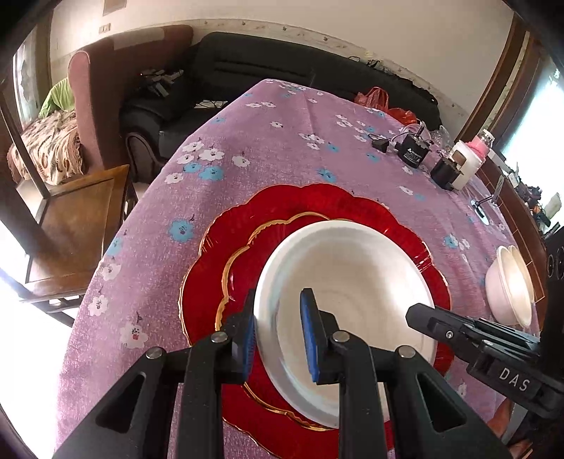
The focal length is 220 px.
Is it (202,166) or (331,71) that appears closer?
(202,166)

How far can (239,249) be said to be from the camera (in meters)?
0.143

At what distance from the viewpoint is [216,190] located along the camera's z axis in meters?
0.198

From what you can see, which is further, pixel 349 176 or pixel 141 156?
pixel 141 156

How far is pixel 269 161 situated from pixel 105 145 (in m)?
1.143

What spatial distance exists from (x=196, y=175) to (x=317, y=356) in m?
0.198

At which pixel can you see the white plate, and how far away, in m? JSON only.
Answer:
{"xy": [353, 279], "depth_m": 0.157}

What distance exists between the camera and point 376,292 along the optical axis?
0.510 ft

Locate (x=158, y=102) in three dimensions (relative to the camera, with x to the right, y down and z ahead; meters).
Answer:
(-0.622, -0.686, 0.805)

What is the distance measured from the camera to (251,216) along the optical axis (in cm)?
15.2

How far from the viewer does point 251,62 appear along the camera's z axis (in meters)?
1.033

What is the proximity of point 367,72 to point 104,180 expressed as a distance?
1.549m

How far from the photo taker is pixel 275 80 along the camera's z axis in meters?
0.490

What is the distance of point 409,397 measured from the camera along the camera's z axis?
44mm

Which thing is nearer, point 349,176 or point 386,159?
point 349,176

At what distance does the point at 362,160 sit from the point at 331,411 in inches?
13.56

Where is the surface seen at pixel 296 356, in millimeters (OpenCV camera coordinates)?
(9, 69, 113)

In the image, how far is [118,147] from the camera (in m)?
0.896
